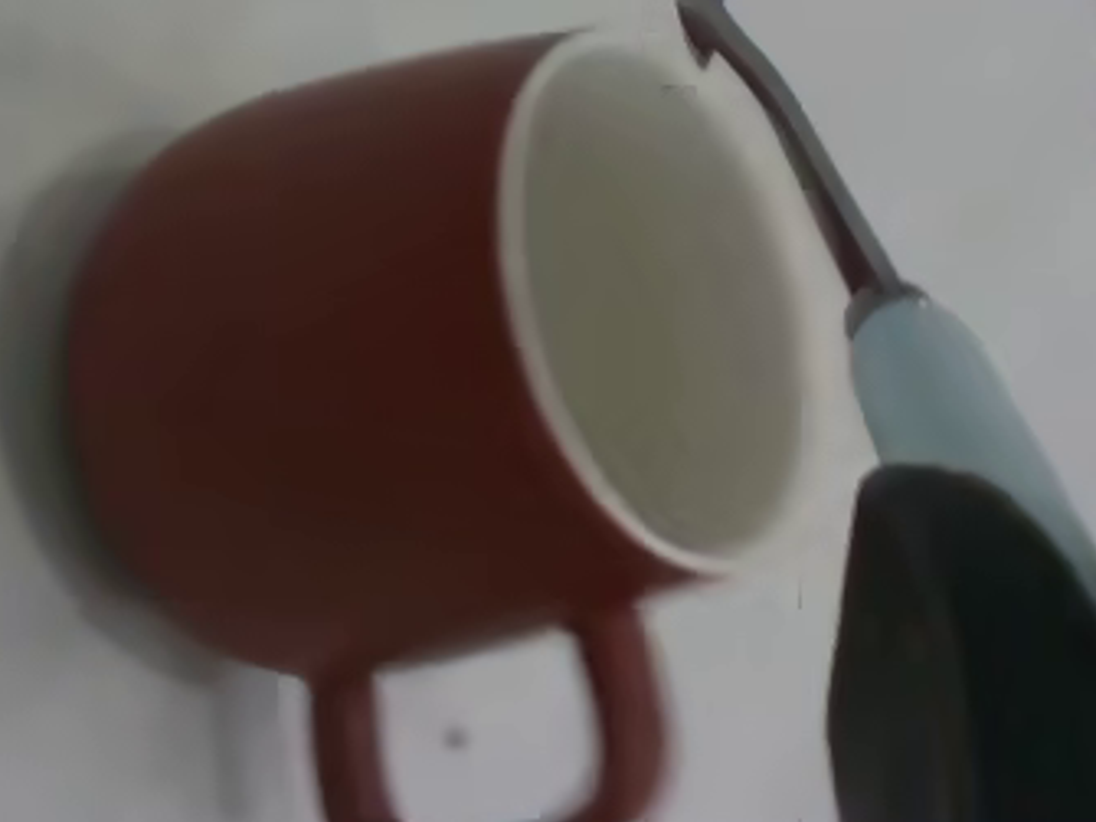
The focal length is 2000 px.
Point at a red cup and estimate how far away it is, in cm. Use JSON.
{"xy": [433, 365], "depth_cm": 25.2}
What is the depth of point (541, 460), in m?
0.248
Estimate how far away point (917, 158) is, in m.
0.583
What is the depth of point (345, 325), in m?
0.260
